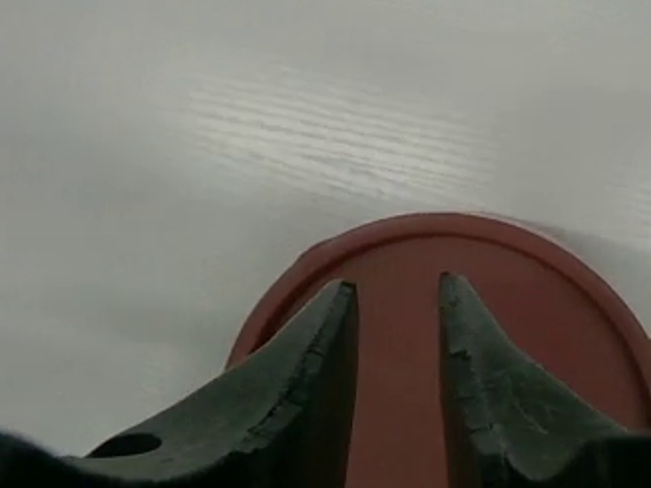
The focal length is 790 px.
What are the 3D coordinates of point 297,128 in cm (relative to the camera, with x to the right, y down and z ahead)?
(-1.4, -6.2, 42.2)

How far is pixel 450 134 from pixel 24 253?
0.251 meters

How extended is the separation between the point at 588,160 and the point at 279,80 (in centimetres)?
16.8

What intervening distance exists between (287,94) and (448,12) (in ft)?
0.314

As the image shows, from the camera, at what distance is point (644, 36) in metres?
0.371

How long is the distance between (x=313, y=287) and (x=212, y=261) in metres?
0.186

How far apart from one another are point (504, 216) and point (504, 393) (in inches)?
12.39

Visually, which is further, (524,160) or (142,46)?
(142,46)

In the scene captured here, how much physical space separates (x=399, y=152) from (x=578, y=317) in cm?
18.9

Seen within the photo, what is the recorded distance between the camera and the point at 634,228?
1.237 ft

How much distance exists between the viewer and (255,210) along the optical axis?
43.0 cm

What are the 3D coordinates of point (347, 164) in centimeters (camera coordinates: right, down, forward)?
(1.2, -4.2, 41.6)

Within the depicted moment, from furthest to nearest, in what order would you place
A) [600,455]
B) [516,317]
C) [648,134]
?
[648,134], [516,317], [600,455]

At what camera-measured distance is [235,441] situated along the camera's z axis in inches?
3.20

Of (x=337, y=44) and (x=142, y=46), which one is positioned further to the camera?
(x=142, y=46)

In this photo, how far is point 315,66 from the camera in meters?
0.418

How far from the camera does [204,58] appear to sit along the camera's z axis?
0.435 metres

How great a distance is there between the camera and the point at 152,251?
17.63 inches

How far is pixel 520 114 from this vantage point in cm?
39.0

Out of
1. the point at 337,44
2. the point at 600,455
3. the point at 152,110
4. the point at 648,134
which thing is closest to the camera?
the point at 600,455

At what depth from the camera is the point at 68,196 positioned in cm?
46.0

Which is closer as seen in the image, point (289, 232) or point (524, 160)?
point (524, 160)

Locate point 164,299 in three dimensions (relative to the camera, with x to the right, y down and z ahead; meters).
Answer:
(-0.086, 0.030, 0.447)
